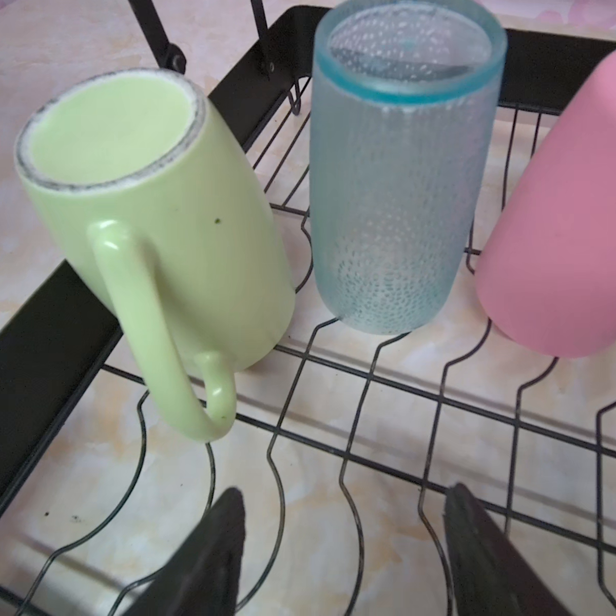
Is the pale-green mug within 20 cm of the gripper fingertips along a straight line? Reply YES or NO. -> YES
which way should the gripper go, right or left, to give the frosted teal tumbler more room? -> left
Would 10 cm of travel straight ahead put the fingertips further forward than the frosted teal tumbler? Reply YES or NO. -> YES
